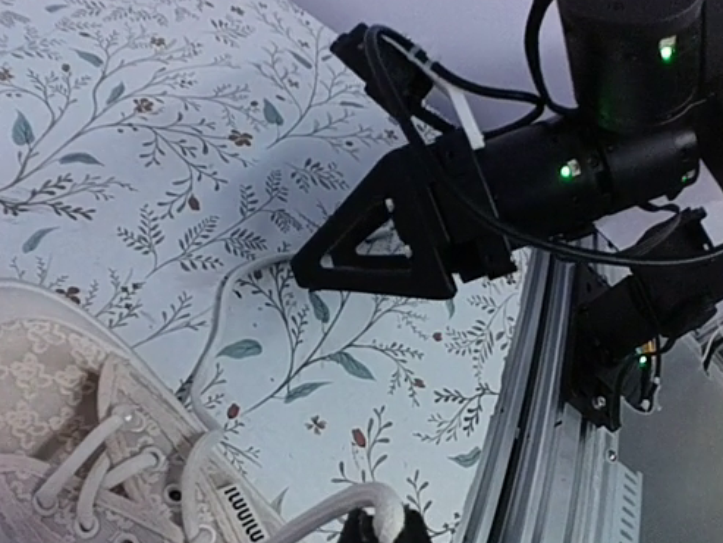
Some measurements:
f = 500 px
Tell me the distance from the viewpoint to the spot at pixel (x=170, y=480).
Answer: 15.2 centimetres
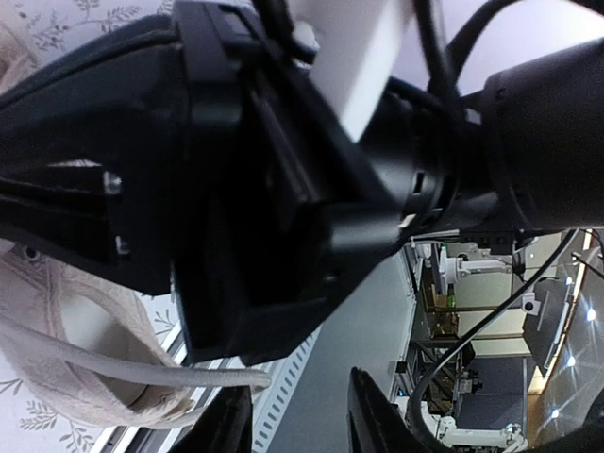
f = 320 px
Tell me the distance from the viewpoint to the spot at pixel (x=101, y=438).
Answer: 14.6 centimetres
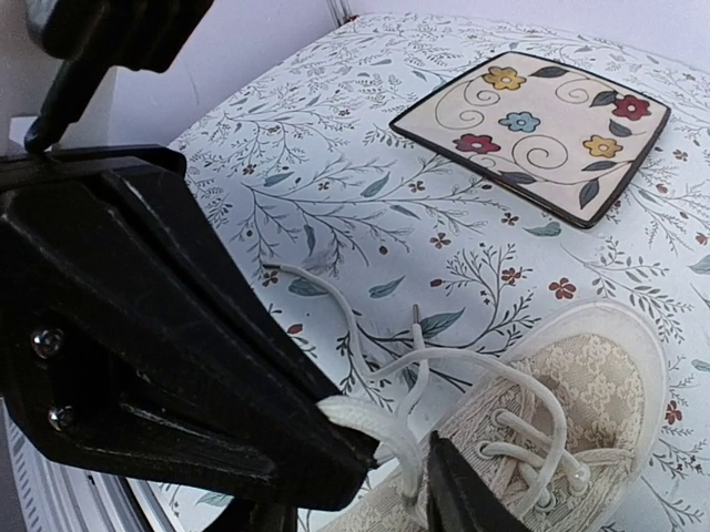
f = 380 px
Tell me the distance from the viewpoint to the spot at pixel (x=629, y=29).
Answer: 35.4 centimetres
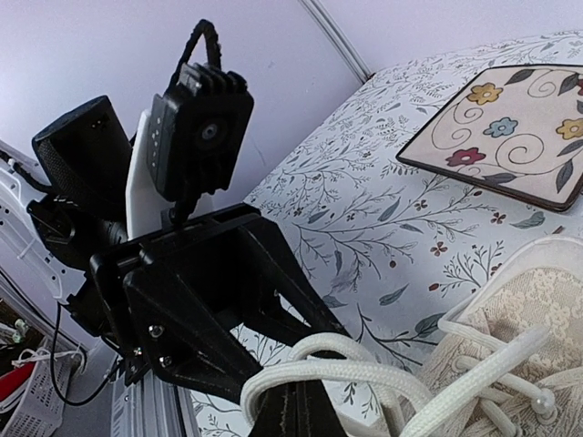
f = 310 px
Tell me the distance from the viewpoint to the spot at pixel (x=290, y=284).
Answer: 13.9 centimetres
